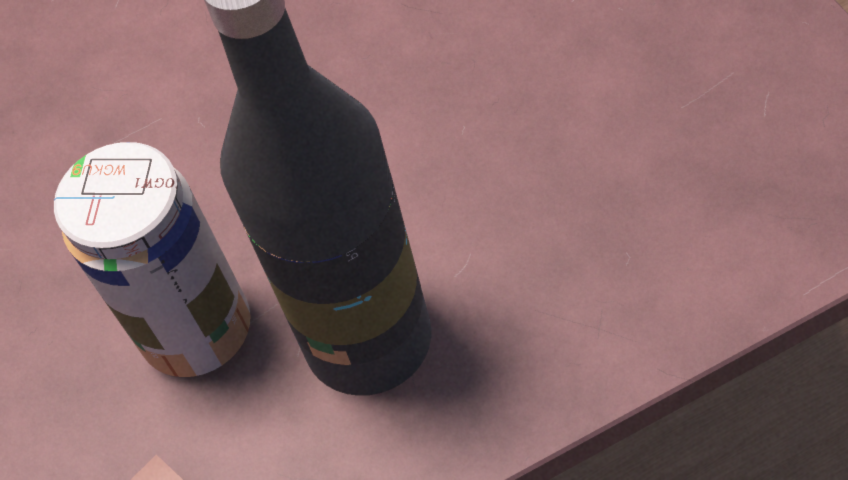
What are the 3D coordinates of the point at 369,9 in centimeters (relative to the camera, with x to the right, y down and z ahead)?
(-3.7, -15.8, 89.2)

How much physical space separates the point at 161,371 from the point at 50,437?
0.242 feet

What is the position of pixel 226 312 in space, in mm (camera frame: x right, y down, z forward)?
(-111, 41, 728)

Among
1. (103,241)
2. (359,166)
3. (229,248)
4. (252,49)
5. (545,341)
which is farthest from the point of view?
(229,248)

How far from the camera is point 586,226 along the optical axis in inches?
30.64

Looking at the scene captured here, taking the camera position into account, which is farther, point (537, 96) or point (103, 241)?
point (537, 96)

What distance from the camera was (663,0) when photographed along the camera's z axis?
33.94 inches

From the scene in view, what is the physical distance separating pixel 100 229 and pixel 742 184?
37.8cm

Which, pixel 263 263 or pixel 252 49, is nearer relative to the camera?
pixel 252 49

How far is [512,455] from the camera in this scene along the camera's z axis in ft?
2.324

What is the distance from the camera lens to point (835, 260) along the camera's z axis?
0.745m

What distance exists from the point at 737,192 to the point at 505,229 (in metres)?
0.140

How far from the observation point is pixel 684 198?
78.0 cm

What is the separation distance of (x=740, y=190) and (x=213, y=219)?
0.324 metres

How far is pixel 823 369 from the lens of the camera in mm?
1365

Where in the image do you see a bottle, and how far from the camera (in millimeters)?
(319, 206), 579 millimeters

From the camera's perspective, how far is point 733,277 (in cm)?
74.8

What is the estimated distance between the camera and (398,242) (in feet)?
2.127
